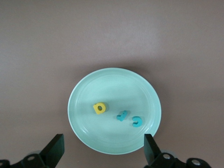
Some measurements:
For my lab report, what is the width of the green plate at (84, 91), in centimetres? A rough figure will do. Reply in plain English.

For the green plate at (84, 91), the width is 20 centimeters.

Range to the green plate at (84, 91), in centimetres? A rough figure will do. Reply in plain English.

The distance between the lens and the green plate at (84, 91) is 29 centimeters.

